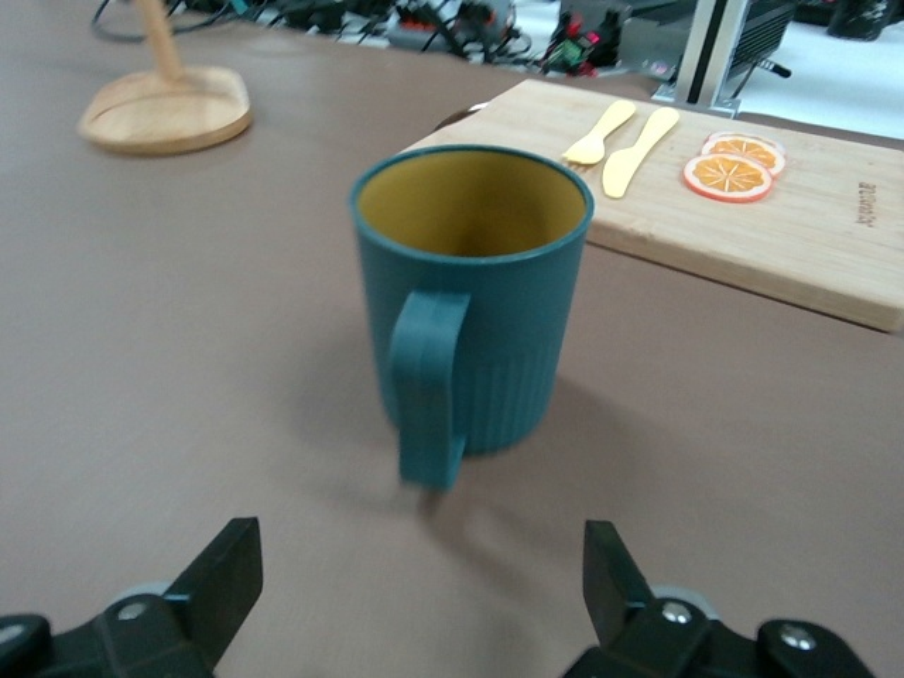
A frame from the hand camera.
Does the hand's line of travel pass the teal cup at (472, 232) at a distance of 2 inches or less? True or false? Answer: False.
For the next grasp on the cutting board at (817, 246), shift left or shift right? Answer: Right.
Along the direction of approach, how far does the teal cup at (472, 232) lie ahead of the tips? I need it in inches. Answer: 3.0 inches.
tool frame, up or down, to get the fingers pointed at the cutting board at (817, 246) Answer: Up.
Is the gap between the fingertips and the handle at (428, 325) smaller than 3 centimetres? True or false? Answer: False.
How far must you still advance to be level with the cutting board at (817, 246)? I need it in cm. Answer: 16.5 centimetres.
